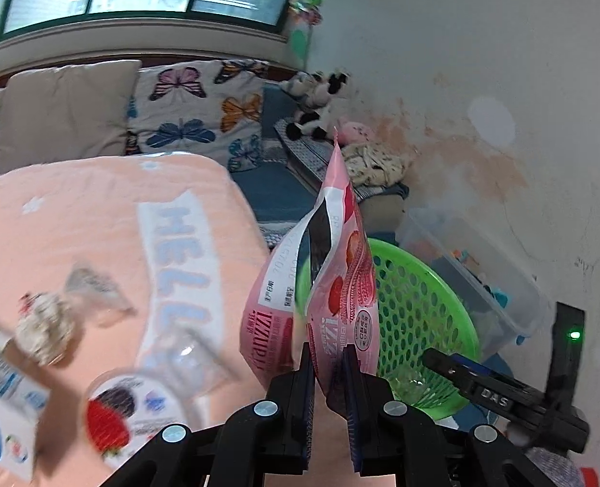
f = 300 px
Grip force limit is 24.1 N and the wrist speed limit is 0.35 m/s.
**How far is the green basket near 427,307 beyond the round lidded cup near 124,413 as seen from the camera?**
28.4 cm

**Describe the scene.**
A black gripper holds up a pink and white packet over a peach-coloured cloth, with a green perforated basket just behind it. Other packaging lies on the cloth to the left. In the background are cushions, soft toys and a wall with worn, stained paint.

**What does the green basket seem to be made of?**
It seems to be made of plastic.

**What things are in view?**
Gripper, pink packet, green basket, clear bin, round tub, wrappers, cushions, soft toys

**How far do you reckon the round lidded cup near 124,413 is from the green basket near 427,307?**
43.2 cm

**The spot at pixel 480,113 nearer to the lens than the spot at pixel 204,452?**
No

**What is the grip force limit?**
24.1 N

